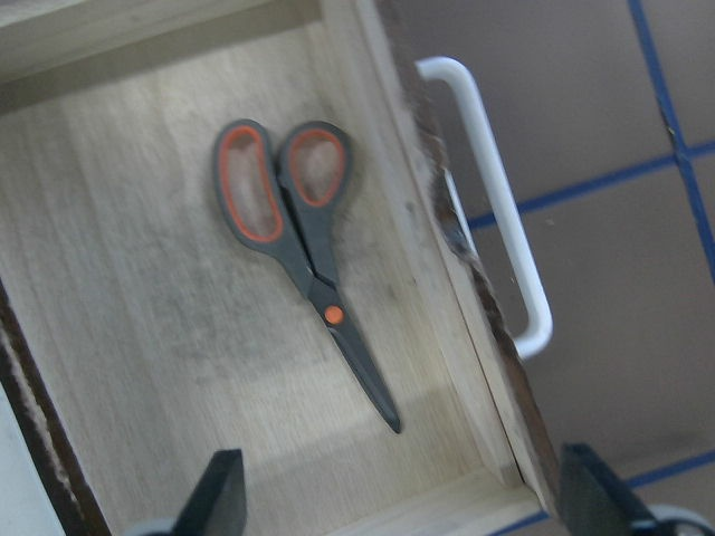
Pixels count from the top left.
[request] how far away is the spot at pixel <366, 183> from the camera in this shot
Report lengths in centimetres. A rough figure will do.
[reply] 30 cm
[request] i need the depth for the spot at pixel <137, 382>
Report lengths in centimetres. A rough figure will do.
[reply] 29 cm
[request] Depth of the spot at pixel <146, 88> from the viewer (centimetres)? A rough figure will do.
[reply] 29 cm
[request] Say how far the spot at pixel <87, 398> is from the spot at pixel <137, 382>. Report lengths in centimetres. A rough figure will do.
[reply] 3 cm
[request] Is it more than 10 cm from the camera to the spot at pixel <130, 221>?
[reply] Yes
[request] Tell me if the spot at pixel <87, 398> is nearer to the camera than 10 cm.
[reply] No
